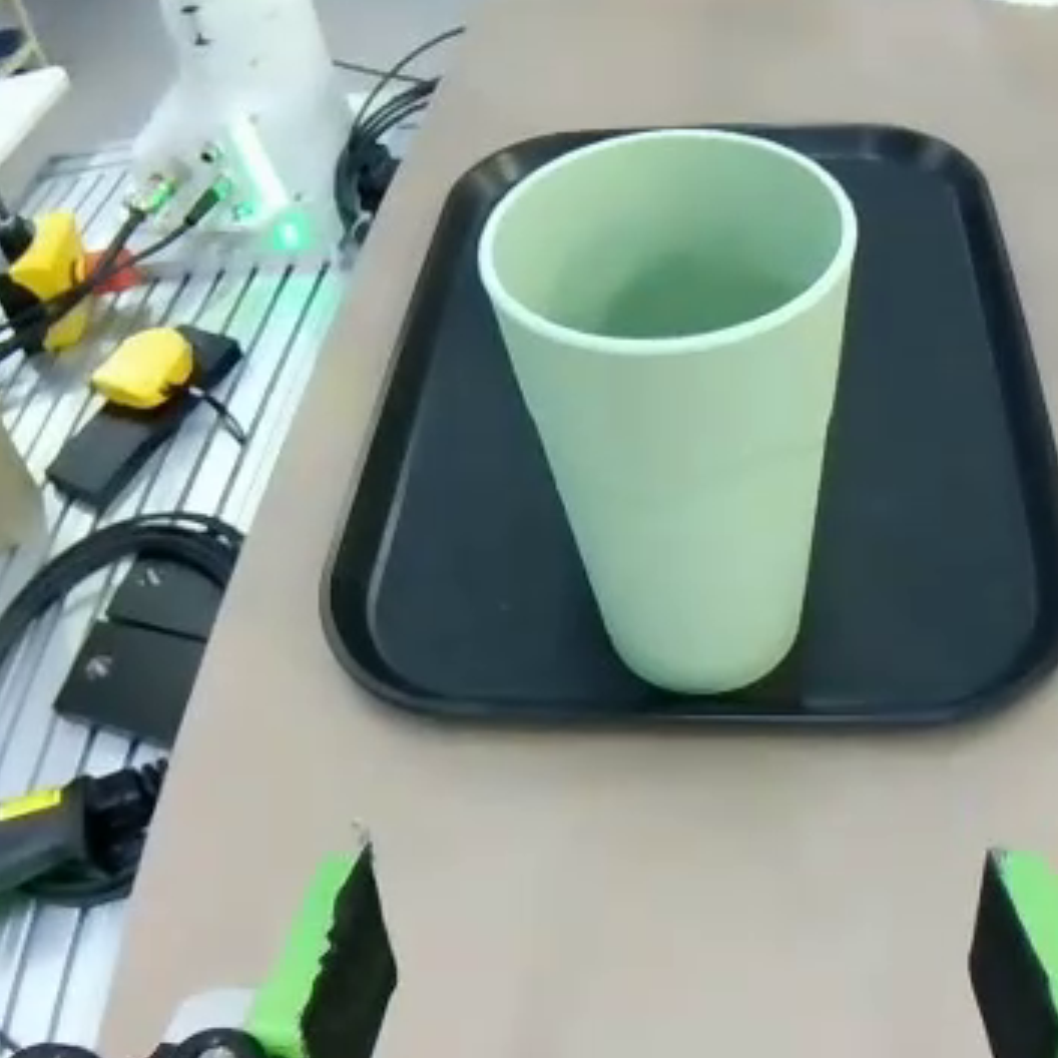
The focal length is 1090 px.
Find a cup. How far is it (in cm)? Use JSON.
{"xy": [668, 269], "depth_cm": 29.0}
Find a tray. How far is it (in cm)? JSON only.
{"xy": [942, 596], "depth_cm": 36.3}
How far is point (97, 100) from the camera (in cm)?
249.0
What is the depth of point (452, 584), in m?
0.384
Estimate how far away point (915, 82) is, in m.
0.575
